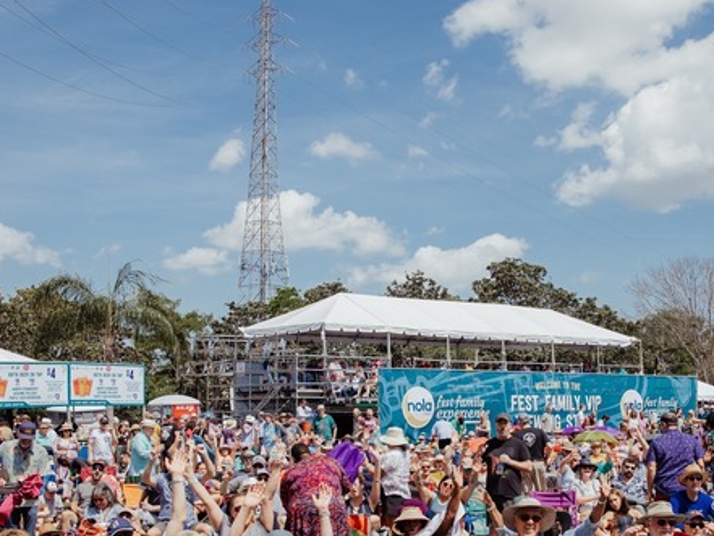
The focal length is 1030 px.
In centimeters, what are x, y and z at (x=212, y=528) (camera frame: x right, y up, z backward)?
(-120, -217, -841)

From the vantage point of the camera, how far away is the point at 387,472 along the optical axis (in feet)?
38.0

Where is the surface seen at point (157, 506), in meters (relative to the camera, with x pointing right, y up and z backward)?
(-2.29, -2.75, -11.60)

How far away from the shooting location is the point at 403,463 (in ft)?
37.9

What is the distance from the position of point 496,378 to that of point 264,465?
15249 mm

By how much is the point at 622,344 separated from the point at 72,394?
24296 mm

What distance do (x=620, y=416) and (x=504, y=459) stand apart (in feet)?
67.0

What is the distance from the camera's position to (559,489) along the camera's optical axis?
41.4 feet

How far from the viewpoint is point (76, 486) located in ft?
43.8

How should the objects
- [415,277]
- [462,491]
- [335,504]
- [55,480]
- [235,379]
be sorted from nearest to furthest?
[335,504]
[462,491]
[55,480]
[235,379]
[415,277]

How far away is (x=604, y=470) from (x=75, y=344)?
28.4 m

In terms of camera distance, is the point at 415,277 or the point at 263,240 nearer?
the point at 263,240

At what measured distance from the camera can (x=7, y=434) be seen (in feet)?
44.4

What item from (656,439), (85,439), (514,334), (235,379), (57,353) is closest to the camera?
(656,439)

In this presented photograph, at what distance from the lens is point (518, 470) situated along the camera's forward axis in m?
10.9

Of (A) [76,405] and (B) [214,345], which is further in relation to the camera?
(B) [214,345]

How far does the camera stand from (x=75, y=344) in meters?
39.1

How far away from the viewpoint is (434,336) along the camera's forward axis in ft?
108

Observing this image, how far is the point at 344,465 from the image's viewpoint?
12.5 metres

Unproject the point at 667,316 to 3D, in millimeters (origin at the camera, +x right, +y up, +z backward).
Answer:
(17696, -2821, -60847)

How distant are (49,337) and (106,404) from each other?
10.3 m

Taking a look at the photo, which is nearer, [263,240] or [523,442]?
[523,442]

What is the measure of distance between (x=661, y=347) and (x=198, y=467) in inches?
2269
